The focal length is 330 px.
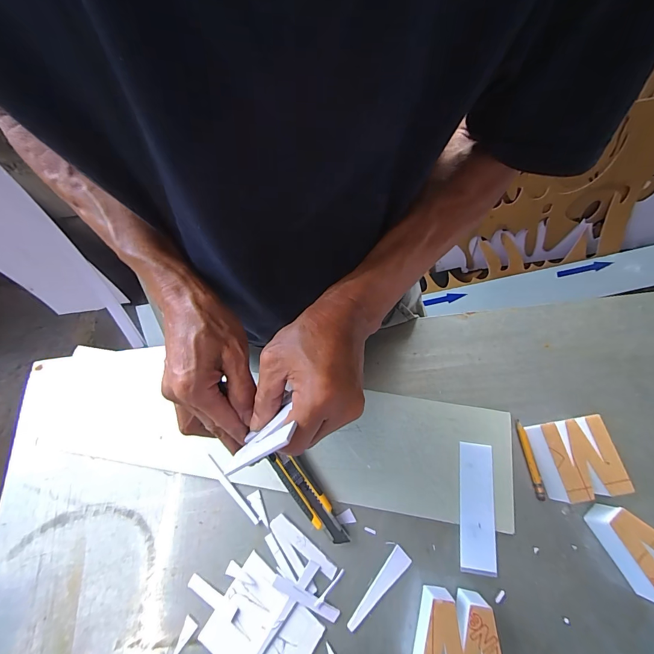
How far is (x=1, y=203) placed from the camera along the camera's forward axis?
3.107ft

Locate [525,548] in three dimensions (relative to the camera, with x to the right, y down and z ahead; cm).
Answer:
(22.4, 25.1, 37.9)

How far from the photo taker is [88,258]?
1115 millimetres

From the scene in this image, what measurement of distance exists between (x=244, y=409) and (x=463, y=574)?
0.31 meters

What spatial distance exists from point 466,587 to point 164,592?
1.107ft

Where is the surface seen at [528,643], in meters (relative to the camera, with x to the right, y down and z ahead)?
(0.210, 0.329, 0.348)

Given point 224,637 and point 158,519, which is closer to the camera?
point 224,637

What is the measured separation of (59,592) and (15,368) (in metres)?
1.30

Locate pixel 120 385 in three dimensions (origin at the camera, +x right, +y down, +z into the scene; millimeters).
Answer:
(-290, 82, 470)

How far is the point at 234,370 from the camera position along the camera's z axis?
27.1 cm

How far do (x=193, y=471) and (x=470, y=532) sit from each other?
1.116ft

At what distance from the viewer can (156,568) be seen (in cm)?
38.9

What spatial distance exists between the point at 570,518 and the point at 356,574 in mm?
257

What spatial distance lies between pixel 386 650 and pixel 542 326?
0.43 m

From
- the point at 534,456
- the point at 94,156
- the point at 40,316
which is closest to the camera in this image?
the point at 94,156

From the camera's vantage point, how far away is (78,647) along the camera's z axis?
0.37m

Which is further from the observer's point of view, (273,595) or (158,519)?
(158,519)

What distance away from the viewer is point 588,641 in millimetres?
351

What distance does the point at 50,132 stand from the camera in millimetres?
200

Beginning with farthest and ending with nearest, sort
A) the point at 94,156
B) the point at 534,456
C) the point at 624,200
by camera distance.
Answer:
the point at 624,200 > the point at 534,456 > the point at 94,156

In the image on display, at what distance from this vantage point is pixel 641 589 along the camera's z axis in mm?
347

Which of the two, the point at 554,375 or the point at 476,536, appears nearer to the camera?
the point at 476,536

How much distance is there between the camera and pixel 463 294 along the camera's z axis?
1264mm
